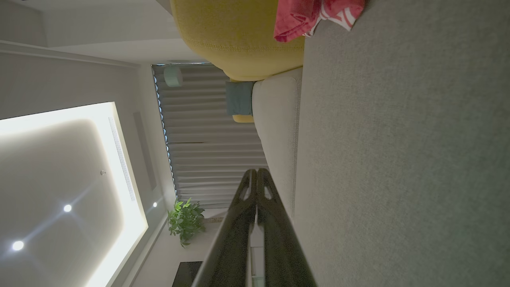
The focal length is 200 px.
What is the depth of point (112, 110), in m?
2.861
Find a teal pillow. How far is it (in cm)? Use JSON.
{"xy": [238, 92], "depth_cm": 272.4}
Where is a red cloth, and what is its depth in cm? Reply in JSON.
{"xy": [300, 13], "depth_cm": 17.7}
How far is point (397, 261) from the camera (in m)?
0.151
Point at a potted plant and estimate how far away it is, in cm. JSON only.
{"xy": [185, 220], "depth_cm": 348.3}
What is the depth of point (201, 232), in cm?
366.2
